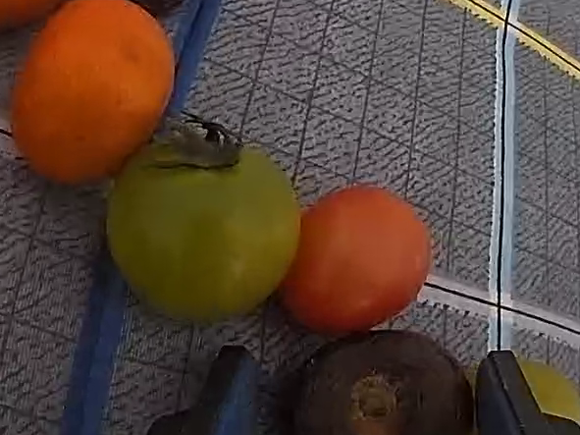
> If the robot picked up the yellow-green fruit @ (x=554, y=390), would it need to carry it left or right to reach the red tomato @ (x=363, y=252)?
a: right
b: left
b: left
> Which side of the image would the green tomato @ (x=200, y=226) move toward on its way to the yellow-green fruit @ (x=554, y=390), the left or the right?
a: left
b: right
b: right
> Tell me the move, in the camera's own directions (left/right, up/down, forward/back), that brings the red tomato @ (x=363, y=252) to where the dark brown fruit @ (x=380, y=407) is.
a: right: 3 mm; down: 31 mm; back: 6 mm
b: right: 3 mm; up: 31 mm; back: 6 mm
a: right: 3 mm; down: 31 mm; back: 6 mm
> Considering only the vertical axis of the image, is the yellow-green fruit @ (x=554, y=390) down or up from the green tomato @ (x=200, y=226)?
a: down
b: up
a: down
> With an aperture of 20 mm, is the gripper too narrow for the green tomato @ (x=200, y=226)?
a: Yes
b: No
a: Yes
